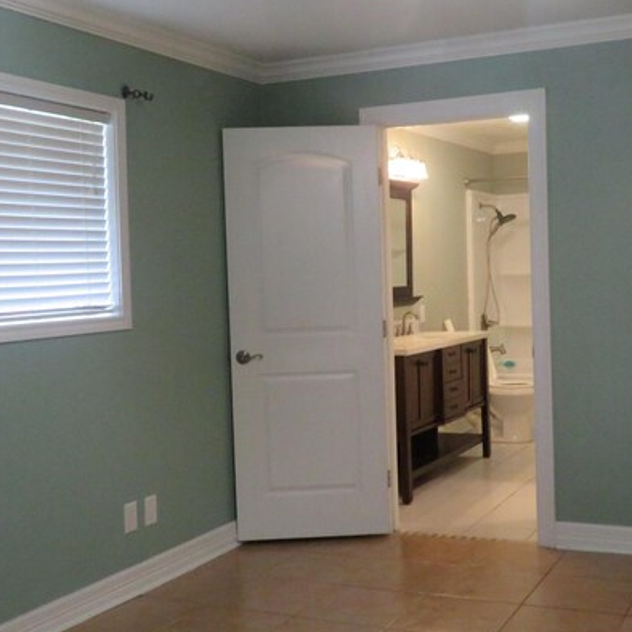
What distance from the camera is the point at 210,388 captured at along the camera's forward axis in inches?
173

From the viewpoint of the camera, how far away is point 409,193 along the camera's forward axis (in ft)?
20.1

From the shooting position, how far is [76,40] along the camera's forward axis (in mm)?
3658

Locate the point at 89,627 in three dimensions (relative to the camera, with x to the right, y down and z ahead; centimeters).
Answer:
(-83, 115, 358)

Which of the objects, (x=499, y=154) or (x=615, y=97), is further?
(x=499, y=154)

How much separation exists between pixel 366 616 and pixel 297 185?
1.97 meters

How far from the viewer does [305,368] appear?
4.50 meters

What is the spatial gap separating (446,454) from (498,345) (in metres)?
1.83

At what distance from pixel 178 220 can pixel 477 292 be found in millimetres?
3483

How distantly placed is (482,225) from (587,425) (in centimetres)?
335

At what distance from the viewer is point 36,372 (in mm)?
3442

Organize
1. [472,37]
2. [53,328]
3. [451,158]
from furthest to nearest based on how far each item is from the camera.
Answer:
[451,158], [472,37], [53,328]

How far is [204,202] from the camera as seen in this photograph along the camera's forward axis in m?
4.38

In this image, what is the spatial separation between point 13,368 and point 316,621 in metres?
1.41

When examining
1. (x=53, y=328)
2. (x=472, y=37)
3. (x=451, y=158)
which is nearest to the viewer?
(x=53, y=328)

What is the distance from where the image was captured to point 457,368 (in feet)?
18.9

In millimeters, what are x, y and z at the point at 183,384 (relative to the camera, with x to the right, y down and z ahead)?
(-577, 298, 4223)

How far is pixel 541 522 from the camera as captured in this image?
14.0ft

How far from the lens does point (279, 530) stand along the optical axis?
4519 millimetres

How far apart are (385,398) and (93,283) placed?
151 cm

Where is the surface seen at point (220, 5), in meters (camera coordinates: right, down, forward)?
(-0.36, -1.18, 3.65)

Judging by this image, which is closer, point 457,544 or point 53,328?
point 53,328

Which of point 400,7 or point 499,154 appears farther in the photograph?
point 499,154
